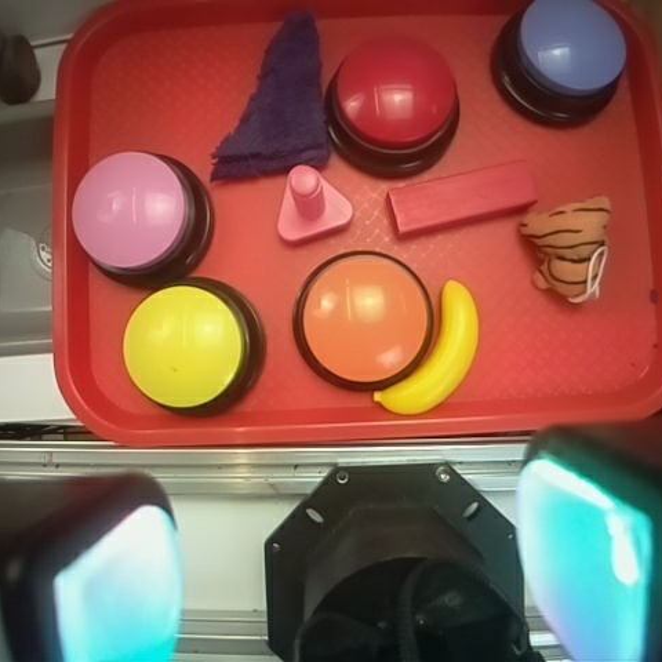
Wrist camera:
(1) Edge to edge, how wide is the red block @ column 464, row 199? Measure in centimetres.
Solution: Maybe 3.1 cm.
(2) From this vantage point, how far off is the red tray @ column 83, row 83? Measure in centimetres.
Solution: About 29.7 cm.
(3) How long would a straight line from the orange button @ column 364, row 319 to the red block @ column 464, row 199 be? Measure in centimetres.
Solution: It comes to 10.1 cm.
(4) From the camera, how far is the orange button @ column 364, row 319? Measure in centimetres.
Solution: 26.1 cm.
